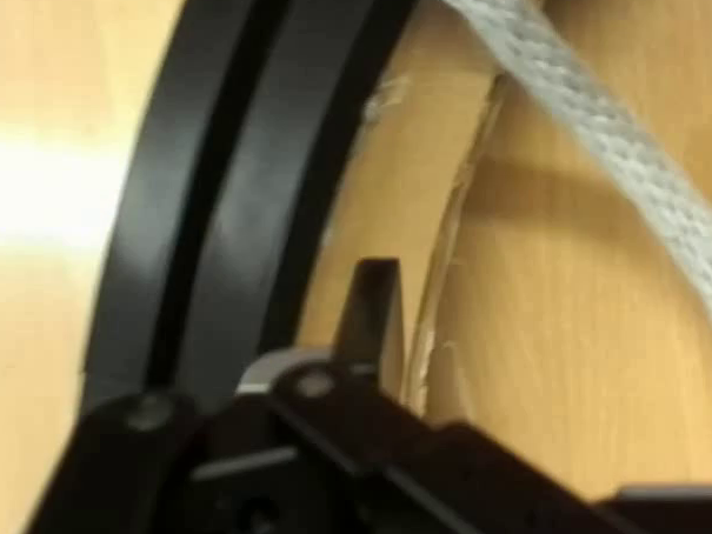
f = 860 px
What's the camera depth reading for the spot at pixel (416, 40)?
0.263 metres
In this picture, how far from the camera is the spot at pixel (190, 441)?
0.105 metres
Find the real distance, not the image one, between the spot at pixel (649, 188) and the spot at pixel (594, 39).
0.075 metres
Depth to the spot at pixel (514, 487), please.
0.086 metres
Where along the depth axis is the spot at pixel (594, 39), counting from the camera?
0.297 metres
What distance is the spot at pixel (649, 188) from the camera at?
0.249 metres
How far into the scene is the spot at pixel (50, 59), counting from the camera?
0.452 metres
